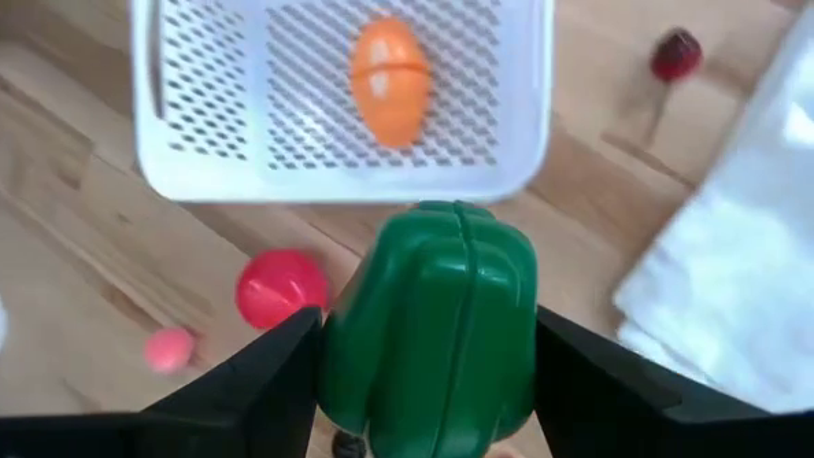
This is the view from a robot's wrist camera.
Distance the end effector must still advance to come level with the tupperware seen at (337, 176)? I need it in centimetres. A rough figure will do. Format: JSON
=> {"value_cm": 18}
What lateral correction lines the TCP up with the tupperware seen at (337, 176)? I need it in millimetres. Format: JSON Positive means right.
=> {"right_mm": -40}
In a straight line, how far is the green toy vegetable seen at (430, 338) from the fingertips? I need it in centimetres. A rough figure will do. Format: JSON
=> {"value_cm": 3}
